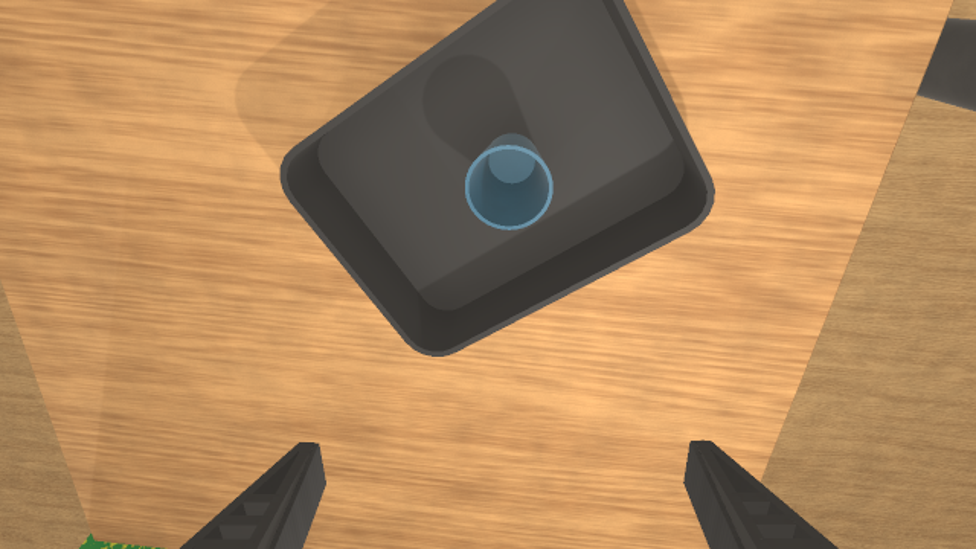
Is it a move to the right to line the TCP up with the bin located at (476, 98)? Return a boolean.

False

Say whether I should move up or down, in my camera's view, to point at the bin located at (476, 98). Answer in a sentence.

As shown by the wrist cam, the gripper reaches the bin located at (476, 98) in aim by moving up.

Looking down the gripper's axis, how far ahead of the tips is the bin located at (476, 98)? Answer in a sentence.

The forward distance from the fingertips along the gripper's pointing direction to the bin located at (476, 98) is 37.5 cm.

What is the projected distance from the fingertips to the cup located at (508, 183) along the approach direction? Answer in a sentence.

Counting only the direction the gripper points, the cup located at (508, 183) is ahead of the jaw tips by 37.2 cm.

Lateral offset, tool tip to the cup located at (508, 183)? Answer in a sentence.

Lining my fingers up with the cup located at (508, 183) takes a sideways move of 0.8 cm right.

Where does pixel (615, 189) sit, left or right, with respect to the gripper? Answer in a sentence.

Pixel (615, 189) is positioned to the gripper's right.

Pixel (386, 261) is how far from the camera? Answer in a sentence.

The range from the camera to pixel (386, 261) is 53.9 cm.

